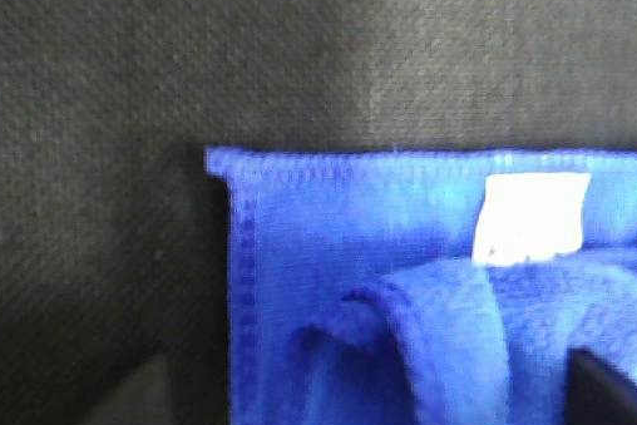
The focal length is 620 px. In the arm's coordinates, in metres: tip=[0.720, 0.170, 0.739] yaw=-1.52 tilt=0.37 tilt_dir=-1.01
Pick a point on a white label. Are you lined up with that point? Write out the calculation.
White label: pixel (529, 216)
Where the gripper would land: (361, 397)
Error right in the picture ≈ 0.042 m
Error up in the picture ≈ 0.033 m
Picture right, in the arm's axes = (cos(yaw), sin(yaw)) = (cos(-1.52), sin(-1.52)) = (0.051, -0.999)
Picture up, in the arm's axes = (-sin(yaw), cos(yaw)) = (0.999, 0.051)
Move = error right × picture right + error up × picture up = 0.042 × (0.051, -0.999) + 0.033 × (0.999, 0.051) = (0.035, -0.040) m
Target = tip + move = (0.720, 0.170) + (0.035, -0.040) = (0.755, 0.130) m
Length of the move = √(0.035² + (-0.040)²) = 0.053 m
Lined up (within 0.02 m)? 0.053 ≥ 0.02, so no
